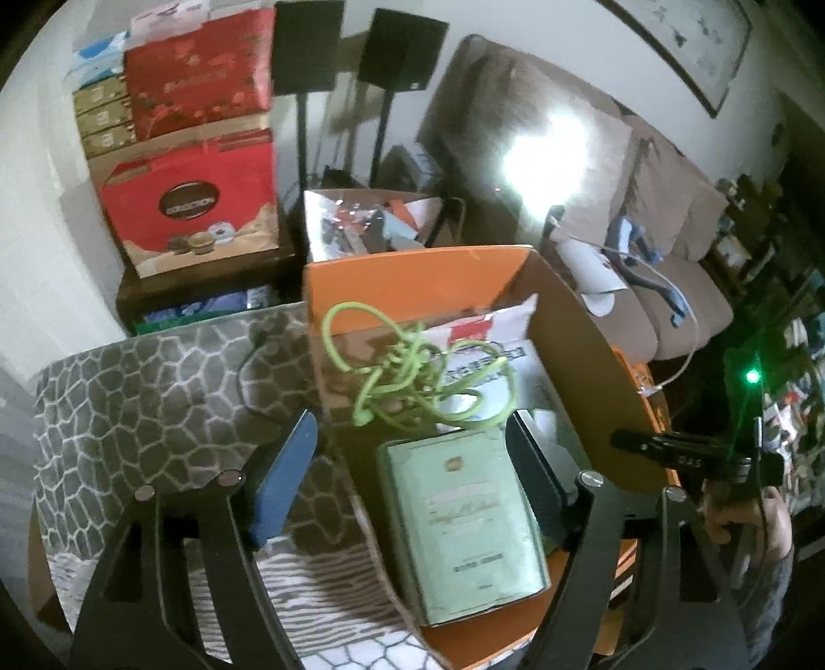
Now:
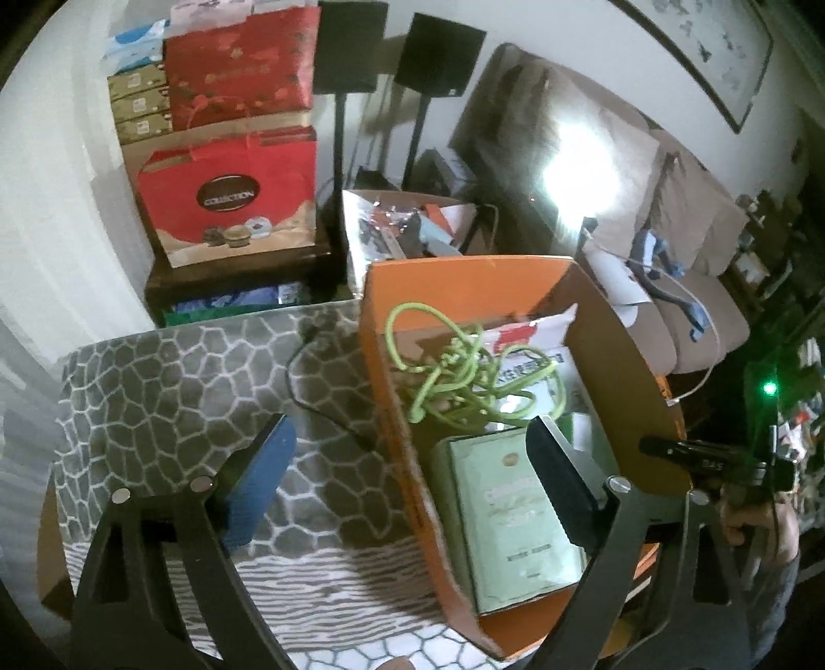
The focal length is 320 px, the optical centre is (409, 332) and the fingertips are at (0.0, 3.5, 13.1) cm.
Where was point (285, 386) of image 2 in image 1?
[237, 392]
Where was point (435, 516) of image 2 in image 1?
[368, 525]
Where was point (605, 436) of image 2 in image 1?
[574, 431]
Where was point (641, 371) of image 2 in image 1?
[609, 362]
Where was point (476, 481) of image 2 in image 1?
[416, 488]
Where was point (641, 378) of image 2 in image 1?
[609, 369]
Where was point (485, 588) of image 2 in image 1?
[433, 599]
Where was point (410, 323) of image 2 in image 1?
[358, 322]
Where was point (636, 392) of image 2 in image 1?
[604, 384]
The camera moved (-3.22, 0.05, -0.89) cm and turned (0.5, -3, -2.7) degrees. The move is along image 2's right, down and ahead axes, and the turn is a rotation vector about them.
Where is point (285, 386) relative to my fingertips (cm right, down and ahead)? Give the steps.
Same point in image 1: (237, 392)
Lens distortion: too large to triangulate
Estimated depth ≈ 26.7 cm
Right of the camera ≈ -11.0 cm
Down from the camera ≈ 4.8 cm
From the fingertips = (right, down, depth) - fingertips = (-11.0, 4.8, 26.7) - (0.0, 3.5, 13.1) = (-11.0, 1.3, 13.6) cm
Between the fingers? no
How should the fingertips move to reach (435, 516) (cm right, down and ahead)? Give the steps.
Same point in image 1: (368, 525)
Lens distortion: too large to triangulate
Estimated depth ≈ 14.9 cm
Right of the camera ≈ 1.4 cm
Down from the camera ≈ 9.8 cm
From the fingertips = (right, down, depth) - fingertips = (1.4, 9.8, 14.9) - (0.0, 3.5, 13.1) = (1.4, 6.3, 1.8) cm
Between the fingers? no
